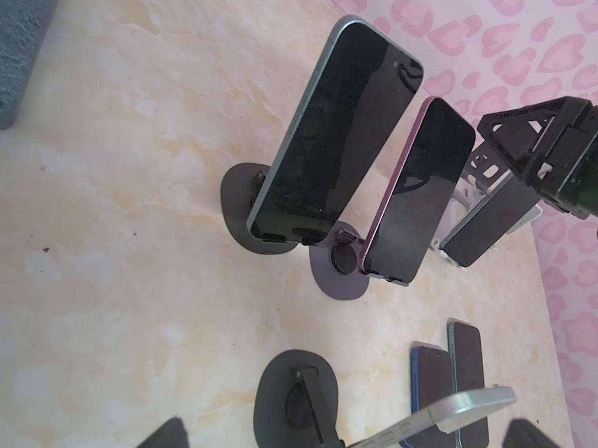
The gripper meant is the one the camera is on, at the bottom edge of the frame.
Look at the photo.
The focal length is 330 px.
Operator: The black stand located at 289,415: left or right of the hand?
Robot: Left
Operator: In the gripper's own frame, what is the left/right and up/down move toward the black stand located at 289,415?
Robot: Left by 4.2 cm; down by 14.1 cm
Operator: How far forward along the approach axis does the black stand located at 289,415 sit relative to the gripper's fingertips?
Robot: 11.9 cm
